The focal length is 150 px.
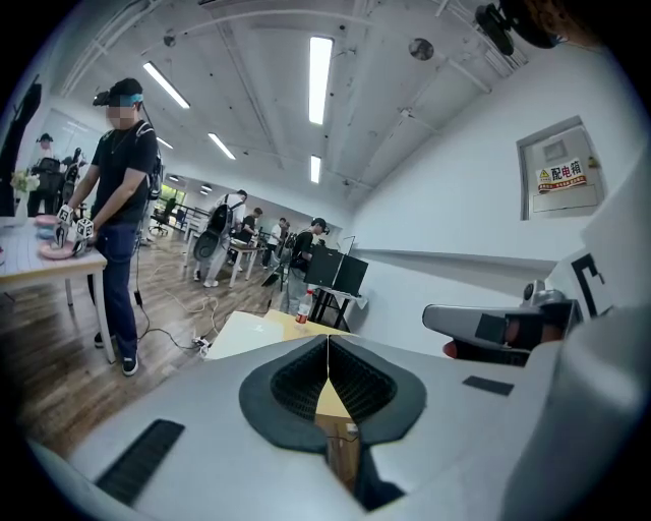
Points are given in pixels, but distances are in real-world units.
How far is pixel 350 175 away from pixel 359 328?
3.53 m

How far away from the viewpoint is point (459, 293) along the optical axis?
2.829ft

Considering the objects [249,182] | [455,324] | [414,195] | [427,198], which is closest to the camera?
[455,324]

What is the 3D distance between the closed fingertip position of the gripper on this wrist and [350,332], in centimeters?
252.2

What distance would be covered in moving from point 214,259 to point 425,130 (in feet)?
11.40

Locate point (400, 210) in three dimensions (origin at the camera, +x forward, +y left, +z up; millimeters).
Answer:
(1869, -971, 649)

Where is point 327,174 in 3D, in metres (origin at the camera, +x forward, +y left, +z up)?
(4.000, -0.011, 2.381)

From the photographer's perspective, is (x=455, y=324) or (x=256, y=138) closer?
(x=455, y=324)

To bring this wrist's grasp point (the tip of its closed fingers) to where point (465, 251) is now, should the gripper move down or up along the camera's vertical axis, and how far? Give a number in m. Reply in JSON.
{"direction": "up", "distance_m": 0.100}

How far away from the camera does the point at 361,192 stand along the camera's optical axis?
4041 millimetres

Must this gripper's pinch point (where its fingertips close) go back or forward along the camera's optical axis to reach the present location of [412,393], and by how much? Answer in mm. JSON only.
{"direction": "back", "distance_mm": 51}

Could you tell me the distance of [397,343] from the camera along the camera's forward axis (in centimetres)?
127.4

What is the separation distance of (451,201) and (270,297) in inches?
114.31

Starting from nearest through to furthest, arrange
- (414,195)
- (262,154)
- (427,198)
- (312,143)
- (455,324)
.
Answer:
(455,324), (427,198), (414,195), (312,143), (262,154)

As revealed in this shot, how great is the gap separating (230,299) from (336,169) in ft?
12.20

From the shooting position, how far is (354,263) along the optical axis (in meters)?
1.93

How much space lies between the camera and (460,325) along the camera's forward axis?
9.9 cm

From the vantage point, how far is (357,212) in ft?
14.74

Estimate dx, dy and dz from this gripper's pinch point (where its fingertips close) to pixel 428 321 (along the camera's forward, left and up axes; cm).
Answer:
(1.7, -9.1, -0.6)

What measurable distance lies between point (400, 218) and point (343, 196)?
11.624 feet

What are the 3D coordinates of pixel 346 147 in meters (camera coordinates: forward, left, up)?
(2.679, -0.395, 2.256)

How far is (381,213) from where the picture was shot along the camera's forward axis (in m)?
2.50

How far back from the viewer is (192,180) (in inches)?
174.76

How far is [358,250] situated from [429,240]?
2.10 m

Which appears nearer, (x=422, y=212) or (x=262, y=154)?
(x=422, y=212)

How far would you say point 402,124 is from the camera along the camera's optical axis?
1.53 meters

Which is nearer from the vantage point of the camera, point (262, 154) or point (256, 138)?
point (256, 138)
